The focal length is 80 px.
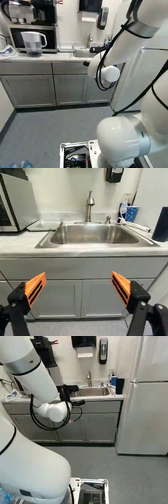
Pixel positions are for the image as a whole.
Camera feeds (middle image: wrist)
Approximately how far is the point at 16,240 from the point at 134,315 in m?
0.590

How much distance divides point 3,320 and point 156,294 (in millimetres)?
741

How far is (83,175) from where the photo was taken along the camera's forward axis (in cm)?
72.4

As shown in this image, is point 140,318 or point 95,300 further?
point 95,300

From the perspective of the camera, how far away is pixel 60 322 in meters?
0.802

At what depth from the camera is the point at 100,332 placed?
0.767 metres

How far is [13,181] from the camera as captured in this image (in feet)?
1.491

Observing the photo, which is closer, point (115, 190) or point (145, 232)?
point (145, 232)

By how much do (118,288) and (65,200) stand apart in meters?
0.892

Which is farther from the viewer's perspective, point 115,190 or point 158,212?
point 115,190

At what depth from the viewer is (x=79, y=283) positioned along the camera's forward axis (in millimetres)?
507

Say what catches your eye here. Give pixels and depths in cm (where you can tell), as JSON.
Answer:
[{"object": "grey cabinets", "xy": [57, 297], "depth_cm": 57.8}, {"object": "slim white handle", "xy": [137, 226], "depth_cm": 69.8}, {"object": "clear bottle", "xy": [124, 207]}]

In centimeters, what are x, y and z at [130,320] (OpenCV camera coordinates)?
(45.2, 66.9, 81.2)

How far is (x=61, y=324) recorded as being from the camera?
2.597 ft

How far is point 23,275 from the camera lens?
43.6 centimetres

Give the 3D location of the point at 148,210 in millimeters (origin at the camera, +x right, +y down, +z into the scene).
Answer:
(462, -301, 644)

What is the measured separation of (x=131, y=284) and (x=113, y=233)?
0.741m

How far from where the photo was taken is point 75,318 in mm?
838
